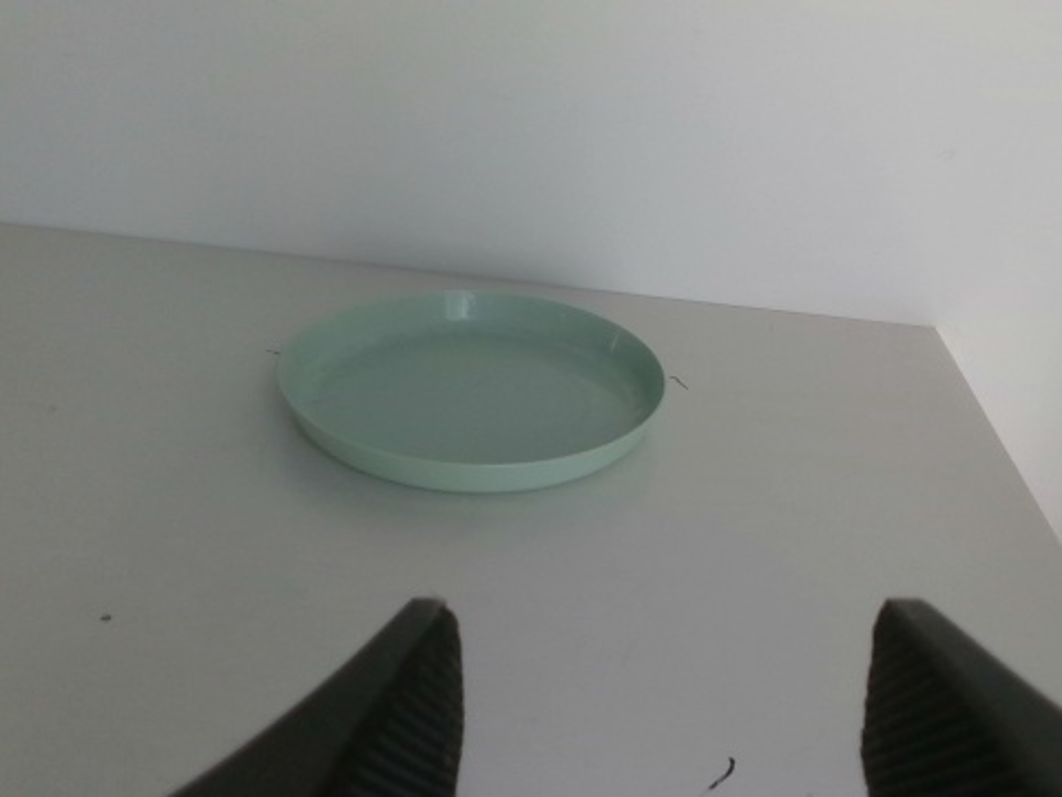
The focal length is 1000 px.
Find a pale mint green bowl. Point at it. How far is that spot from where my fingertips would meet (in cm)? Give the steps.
Where the fingertips would meet: at (675, 663), depth ≈ 11.9 cm
Pale mint green bowl: at (474, 390), depth ≈ 50.0 cm
Forward = object depth - fingertip depth = 50.0 - 11.9 = 38.1 cm
Right of the fingertips ≈ -7.9 cm
Down from the fingertips ≈ -3.4 cm
Straight-line distance = √(forward² + right² + down²) = √(38.1² + (-7.9)² + (-3.4)²) = 39.1 cm
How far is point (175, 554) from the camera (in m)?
0.37
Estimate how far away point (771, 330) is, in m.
0.62
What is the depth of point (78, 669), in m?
0.32
